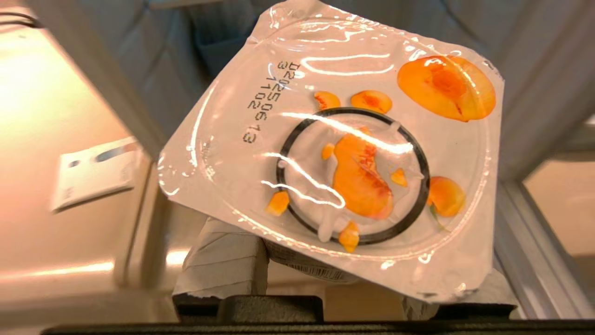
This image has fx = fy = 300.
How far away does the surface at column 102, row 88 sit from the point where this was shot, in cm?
24.7cm
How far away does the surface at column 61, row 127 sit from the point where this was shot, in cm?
48.5cm
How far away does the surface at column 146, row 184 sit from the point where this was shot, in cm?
38.2cm
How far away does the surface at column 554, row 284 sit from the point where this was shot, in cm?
24.5cm
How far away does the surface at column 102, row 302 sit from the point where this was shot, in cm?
33.7cm
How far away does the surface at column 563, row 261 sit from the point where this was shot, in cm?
25.3cm
